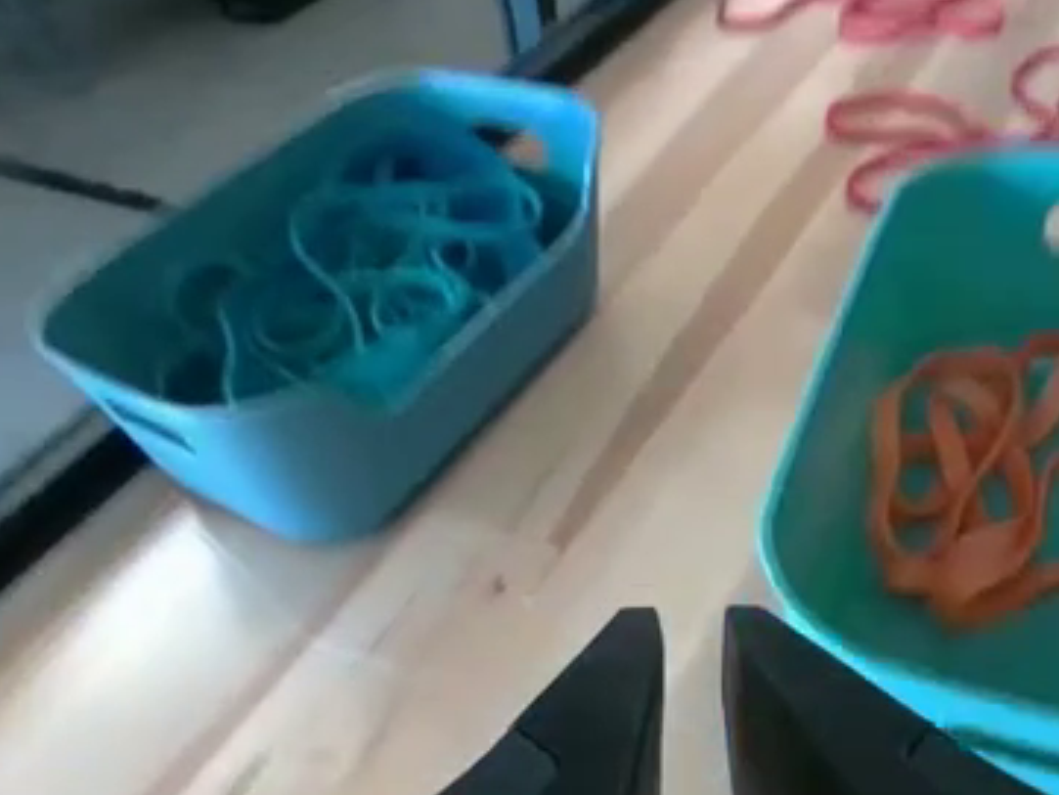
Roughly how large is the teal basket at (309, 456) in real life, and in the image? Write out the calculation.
Real span ≈ 15.6 cm
Opposite edges: (165, 469), (545, 89)
Span in the image = √((545 - 165)² + (469 - 89)²) = 537 px
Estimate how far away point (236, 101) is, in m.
2.647
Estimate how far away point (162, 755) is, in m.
0.219
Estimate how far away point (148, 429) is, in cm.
22.5
